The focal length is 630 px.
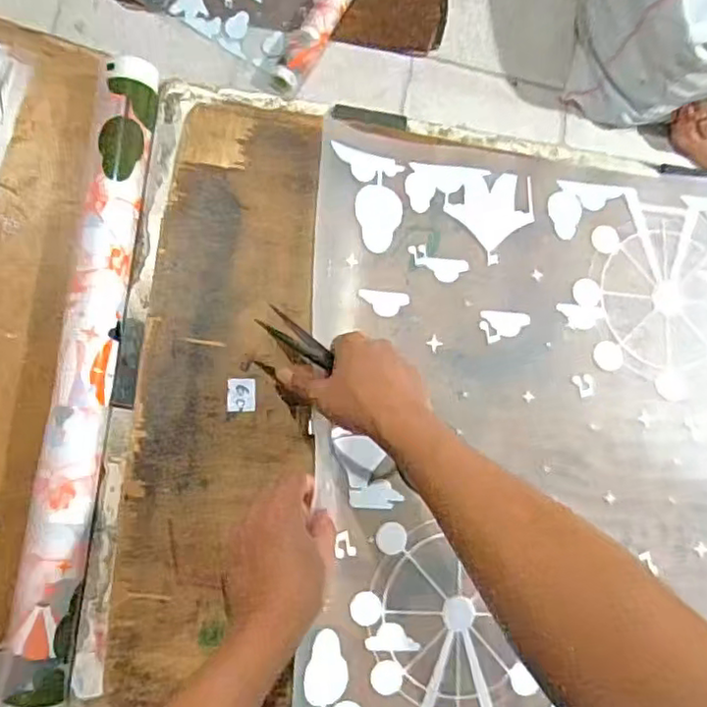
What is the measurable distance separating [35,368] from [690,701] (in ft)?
1.75

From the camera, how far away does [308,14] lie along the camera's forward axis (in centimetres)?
148.5

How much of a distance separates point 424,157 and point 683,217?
283 millimetres

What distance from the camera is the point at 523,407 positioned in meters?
0.64

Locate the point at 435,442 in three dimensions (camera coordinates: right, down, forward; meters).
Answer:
(0.052, 0.058, 0.420)

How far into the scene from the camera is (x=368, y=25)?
1508 millimetres

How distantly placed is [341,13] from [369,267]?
1.10m

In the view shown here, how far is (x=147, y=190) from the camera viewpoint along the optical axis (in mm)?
601

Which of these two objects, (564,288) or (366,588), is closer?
(366,588)

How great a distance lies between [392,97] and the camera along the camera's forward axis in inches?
60.35

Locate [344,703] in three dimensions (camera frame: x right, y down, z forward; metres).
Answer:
(-0.009, 0.309, 0.553)

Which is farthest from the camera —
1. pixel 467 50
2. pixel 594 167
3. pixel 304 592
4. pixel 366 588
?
pixel 467 50

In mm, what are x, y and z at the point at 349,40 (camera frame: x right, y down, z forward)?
(-15, -707, 1465)

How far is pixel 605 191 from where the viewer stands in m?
0.70

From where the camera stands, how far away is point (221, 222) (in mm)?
598

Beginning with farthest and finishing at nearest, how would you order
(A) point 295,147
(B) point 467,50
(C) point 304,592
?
(B) point 467,50, (A) point 295,147, (C) point 304,592

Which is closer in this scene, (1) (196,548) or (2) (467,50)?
(1) (196,548)

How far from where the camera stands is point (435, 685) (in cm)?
58.0

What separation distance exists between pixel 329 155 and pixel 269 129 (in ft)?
0.25

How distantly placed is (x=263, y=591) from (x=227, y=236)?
0.32m

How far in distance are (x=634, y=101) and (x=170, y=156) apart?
1338 millimetres

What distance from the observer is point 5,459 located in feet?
1.76

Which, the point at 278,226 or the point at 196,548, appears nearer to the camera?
the point at 196,548
